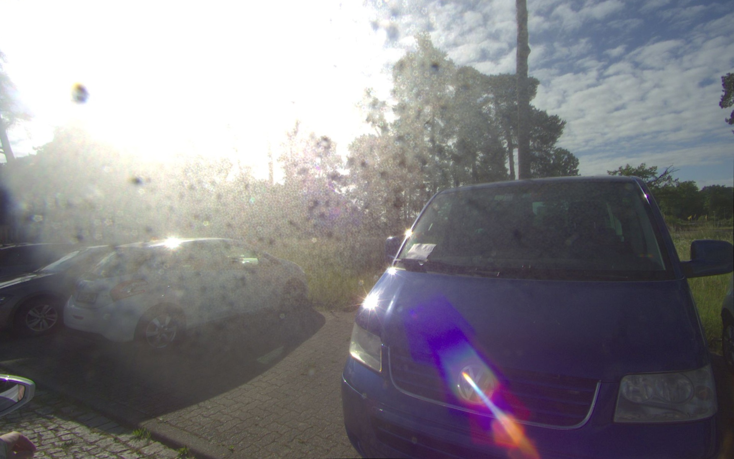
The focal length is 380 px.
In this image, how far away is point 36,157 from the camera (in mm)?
19051

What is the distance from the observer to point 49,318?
20.7ft

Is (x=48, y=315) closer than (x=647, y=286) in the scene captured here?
No

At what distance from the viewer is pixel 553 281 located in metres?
2.03

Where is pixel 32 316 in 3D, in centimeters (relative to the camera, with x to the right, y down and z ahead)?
(-546, 126, 612)

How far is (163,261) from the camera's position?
5177 mm

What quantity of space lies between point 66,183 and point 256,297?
1900 centimetres

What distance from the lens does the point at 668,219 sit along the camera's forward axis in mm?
2188

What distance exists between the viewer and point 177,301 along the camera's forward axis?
5.19m

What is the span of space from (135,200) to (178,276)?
20920 mm

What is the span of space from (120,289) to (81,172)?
65.2 ft

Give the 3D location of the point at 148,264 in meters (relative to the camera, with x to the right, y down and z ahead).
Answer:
(-2.95, 0.36, 5.07)

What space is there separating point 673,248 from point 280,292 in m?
5.83

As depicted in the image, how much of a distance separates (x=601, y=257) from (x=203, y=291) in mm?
5063

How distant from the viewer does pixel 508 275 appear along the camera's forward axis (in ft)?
7.30

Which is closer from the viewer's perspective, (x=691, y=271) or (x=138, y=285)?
(x=691, y=271)

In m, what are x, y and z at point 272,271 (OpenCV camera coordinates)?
(-1.70, 0.59, 6.73)

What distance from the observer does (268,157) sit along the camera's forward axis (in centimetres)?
3223

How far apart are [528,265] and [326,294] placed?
18.4ft

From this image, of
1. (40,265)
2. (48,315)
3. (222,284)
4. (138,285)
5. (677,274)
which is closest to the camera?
(677,274)

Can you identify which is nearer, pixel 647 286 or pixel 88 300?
pixel 647 286

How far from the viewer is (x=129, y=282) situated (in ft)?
15.8

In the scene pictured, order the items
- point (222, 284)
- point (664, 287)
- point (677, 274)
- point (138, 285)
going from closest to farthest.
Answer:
1. point (664, 287)
2. point (677, 274)
3. point (138, 285)
4. point (222, 284)
